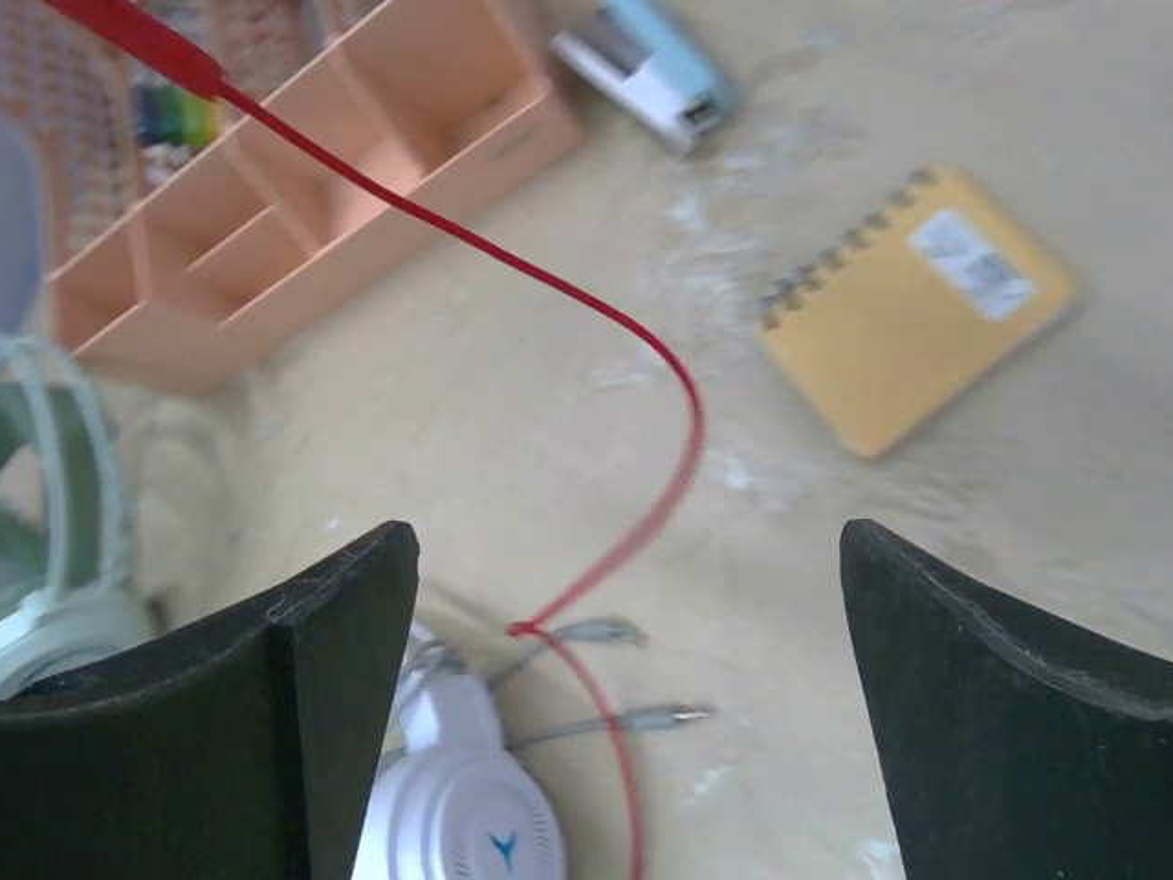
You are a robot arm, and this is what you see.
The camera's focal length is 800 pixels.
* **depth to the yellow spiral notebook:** 324 mm.
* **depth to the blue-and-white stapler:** 398 mm.
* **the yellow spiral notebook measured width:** 108 mm.
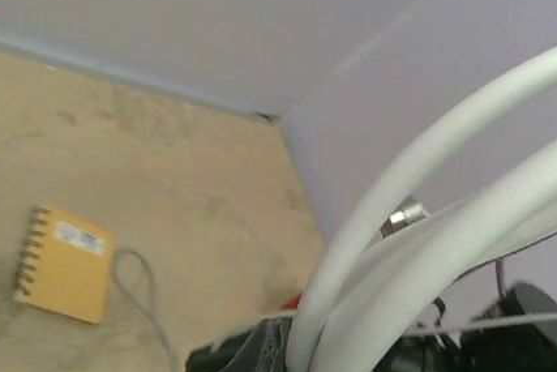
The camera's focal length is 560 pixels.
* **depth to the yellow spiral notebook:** 519 mm.
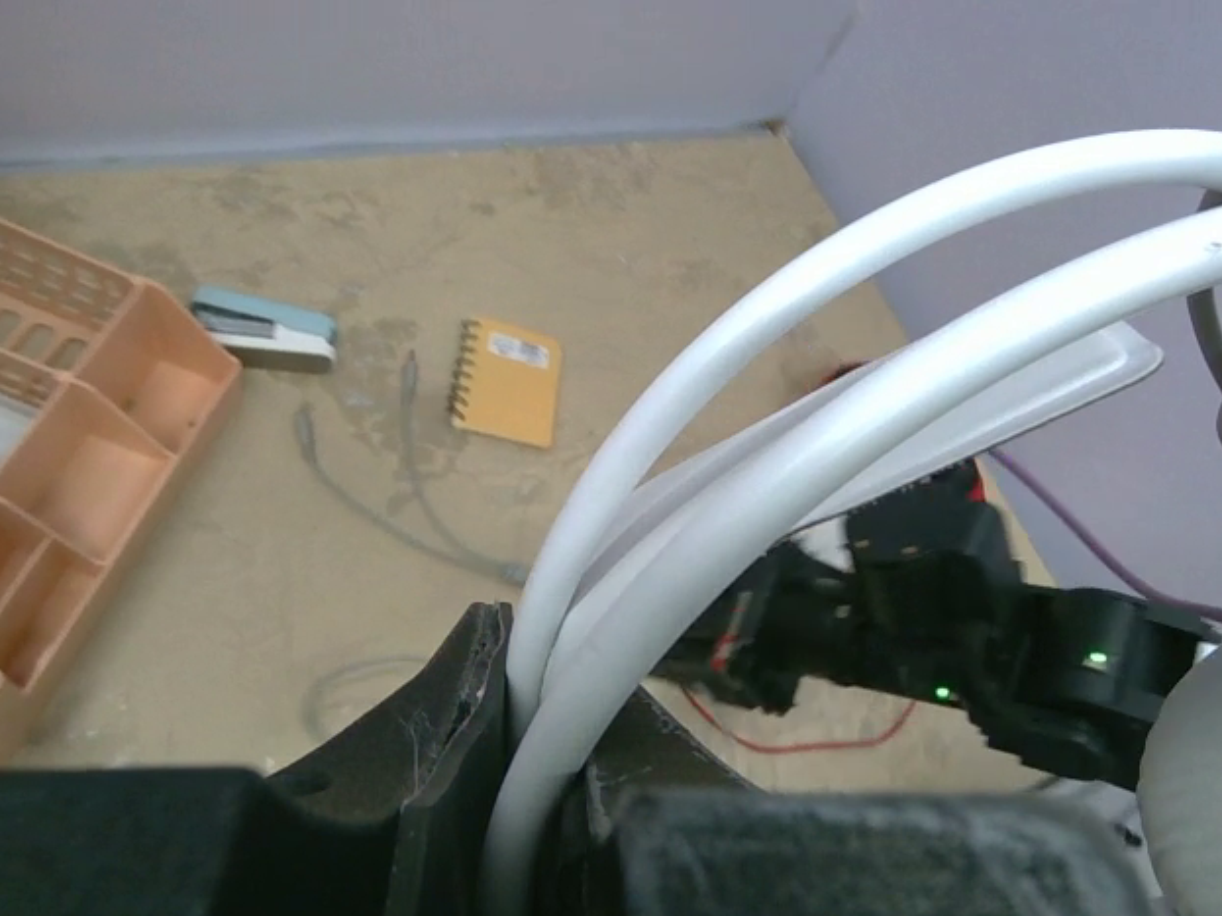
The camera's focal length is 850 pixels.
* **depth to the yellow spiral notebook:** 679 mm.
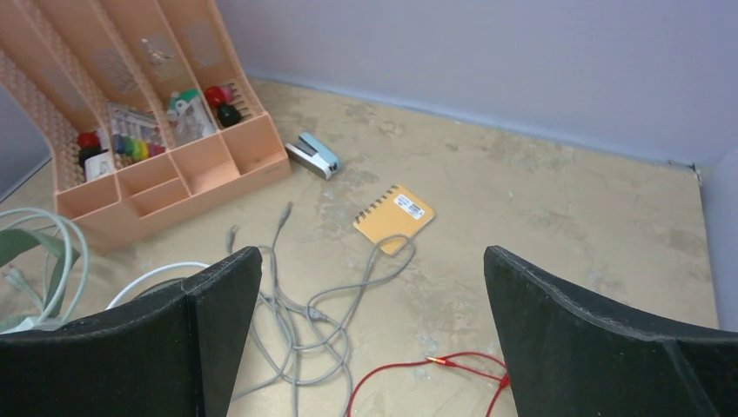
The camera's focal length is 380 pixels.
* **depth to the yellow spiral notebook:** 588 mm.
